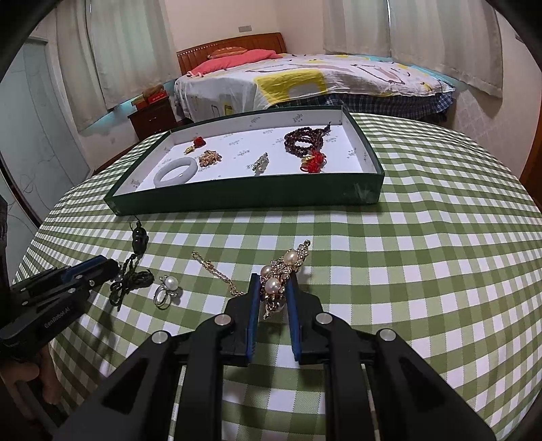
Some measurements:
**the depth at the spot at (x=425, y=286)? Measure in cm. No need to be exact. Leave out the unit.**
12

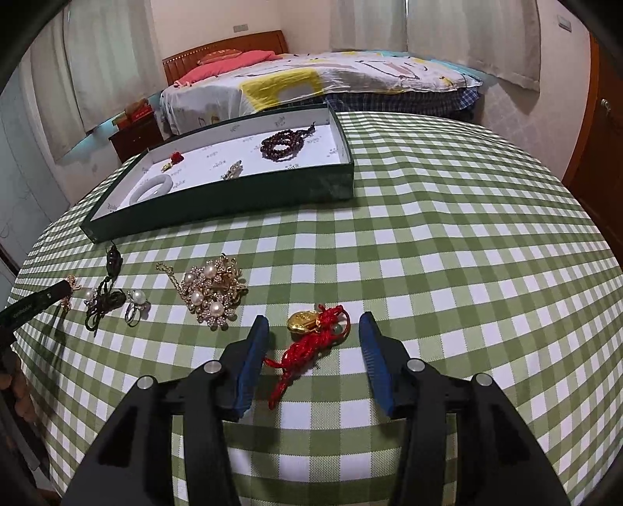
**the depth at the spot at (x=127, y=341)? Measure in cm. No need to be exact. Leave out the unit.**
13

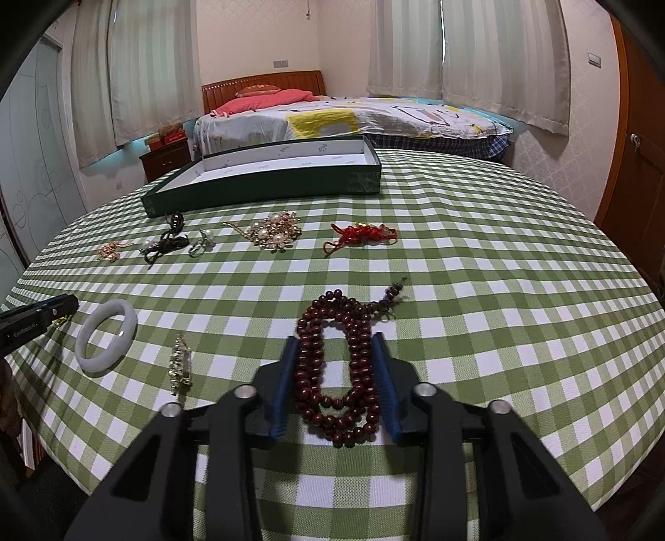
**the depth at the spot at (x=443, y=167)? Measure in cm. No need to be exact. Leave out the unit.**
38

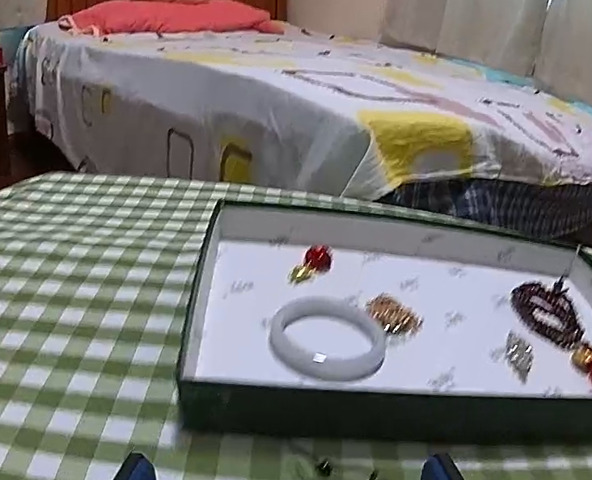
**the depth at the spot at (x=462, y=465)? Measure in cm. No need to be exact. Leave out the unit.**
22

